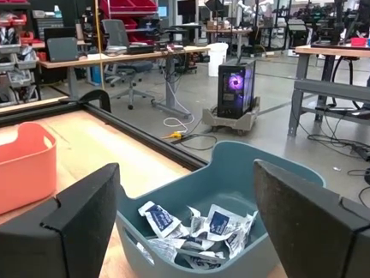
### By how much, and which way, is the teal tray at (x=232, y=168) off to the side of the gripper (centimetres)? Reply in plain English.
To line the gripper up with the teal tray at (x=232, y=168), it needs to move 9.2 centimetres right.

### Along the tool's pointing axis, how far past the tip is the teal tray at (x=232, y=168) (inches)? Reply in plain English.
The gripper's remaining advance to be level with the teal tray at (x=232, y=168) is 9.3 inches.

